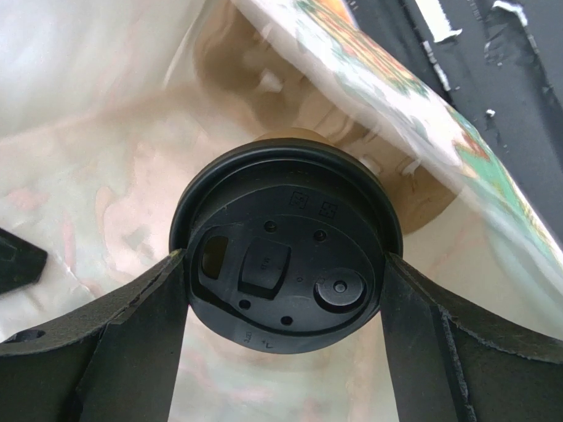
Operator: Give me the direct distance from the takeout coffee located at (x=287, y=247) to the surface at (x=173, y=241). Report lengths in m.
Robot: 0.043
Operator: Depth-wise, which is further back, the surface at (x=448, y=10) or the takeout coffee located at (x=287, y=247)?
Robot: surface at (x=448, y=10)
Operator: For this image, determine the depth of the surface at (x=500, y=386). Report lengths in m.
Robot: 0.064
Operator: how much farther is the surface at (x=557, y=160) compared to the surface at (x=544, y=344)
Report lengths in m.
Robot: 0.215
